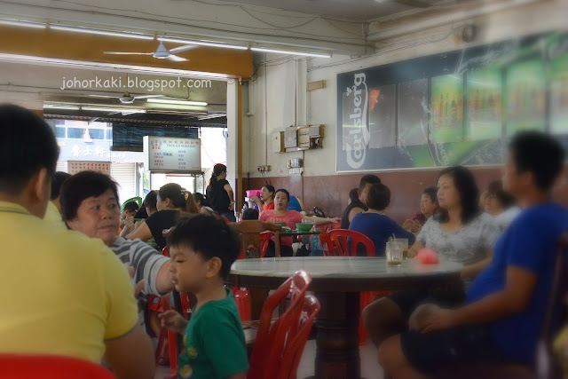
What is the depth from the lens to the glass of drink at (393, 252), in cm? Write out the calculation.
Edge pixels: (394, 238), (394, 265)
Actual size parallel to the image plane ≈ 11.7 cm
Size in the image = 265 - 238 = 27 px
Focal length ≈ 610 px
Depth = focal length × actual size / size in the image = 610 × 11.7 / 27 = 264.3 cm
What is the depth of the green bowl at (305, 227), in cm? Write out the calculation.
Edge pixels: (295, 226), (313, 226)
Actual size parallel to the image plane ≈ 16.0 cm
Size in the image = 313 - 295 = 18 px
Depth = focal length × actual size / size in the image = 610 × 16.0 / 18 = 542.2 cm
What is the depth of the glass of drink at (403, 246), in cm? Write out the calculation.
Edge pixels: (396, 238), (405, 258)
Actual size parallel to the image plane ≈ 10.5 cm
Size in the image = √((405 - 396)² + (258 - 238)²) = 22 px
Depth = focal length × actual size / size in the image = 610 × 10.5 / 22 = 291.1 cm
